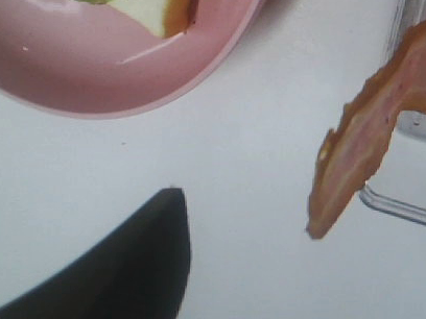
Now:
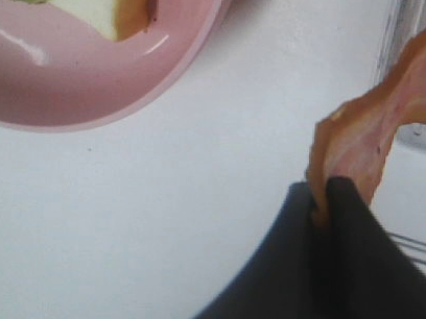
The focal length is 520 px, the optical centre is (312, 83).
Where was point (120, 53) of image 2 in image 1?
[164, 50]
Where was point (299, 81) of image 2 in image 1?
[315, 77]
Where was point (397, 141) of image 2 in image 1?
[399, 130]
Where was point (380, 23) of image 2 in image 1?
[386, 26]
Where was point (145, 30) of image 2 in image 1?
[185, 32]
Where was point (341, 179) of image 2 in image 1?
moved
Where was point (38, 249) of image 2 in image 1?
[65, 240]
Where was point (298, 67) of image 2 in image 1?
[314, 64]
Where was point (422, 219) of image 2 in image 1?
[420, 202]
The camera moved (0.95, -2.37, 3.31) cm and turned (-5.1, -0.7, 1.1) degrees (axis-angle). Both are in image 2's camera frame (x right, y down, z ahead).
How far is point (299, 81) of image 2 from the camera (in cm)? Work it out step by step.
In image 1: (315, 77)
Lens distortion: small
Without the rotation = (315, 77) rotated by (5.1, 0.7, -1.1) degrees = (321, 30)
Parallax in y = 30 − 81 = -51 px
Pixels from centre = 30 − 83 = -53 px
Depth = (focal length × move down − pixels from centre × move ahead) ÷ parallax = (520 × (-2.37) − (-53) × 3.31) ÷ (-51) = (-1232.4 − (-175.43)) ÷ (-51) = -1056.97 ÷ (-51) = 20.7 cm
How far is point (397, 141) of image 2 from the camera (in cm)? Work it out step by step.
In image 1: (399, 130)
Lens distortion: small
Without the rotation = (399, 130) rotated by (5.1, 0.7, -1.1) degrees = (406, 82)
Parallax in y = 82 − 141 = -59 px
Pixels from centre = 82 − 83 = -1 px
Depth = (focal length × move down − pixels from centre × move ahead) ÷ parallax = (520 × (-2.37) − (-1) × 3.31) ÷ (-59) = (-1232.4 − (-3.31)) ÷ (-59) = -1229.09 ÷ (-59) = 20.8 cm
